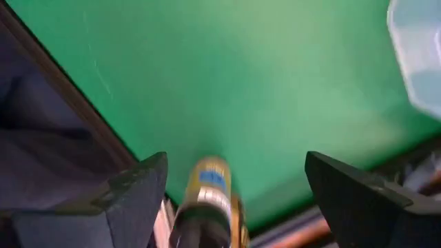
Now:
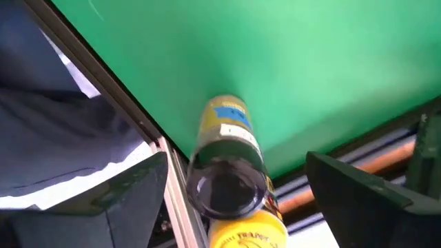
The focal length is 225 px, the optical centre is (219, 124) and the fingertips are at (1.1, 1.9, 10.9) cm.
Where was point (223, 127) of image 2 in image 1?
[201, 192]
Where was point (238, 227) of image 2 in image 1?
out of view
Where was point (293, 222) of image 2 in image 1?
out of view
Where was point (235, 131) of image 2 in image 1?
[209, 194]
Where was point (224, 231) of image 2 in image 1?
out of view
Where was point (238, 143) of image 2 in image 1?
[211, 209]
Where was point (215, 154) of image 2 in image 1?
[191, 218]
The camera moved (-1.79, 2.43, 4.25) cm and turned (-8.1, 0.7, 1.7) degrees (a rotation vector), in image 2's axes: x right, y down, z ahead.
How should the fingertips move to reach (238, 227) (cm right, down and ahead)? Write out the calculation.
In image 1: out of view, so can't triangulate
Depth by eye ≈ 12.8 cm
Right of the camera = (x - centre x) · depth / focal length = (238 - 219) · 12.8 / 225 = 1.1 cm
Down from the camera = (y - centre y) · depth / focal length = (227 - 124) · 12.8 / 225 = 5.9 cm
From the fingertips = (right, down, depth) - fingertips = (1.1, 5.9, 12.8) - (1.1, 1.9, 10.9) = (0.0, 4.0, 1.9) cm
Between the fingers? no
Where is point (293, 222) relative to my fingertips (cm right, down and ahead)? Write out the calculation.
In image 1: out of view, so can't triangulate
Depth by eye ≈ 23.7 cm
Right of the camera ≈ 7.8 cm
Down from the camera ≈ 10.5 cm
From the fingertips = (right, down, depth) - fingertips = (7.8, 10.5, 23.7) - (1.1, 1.9, 10.9) = (6.7, 8.6, 12.8) cm
Between the fingers? no
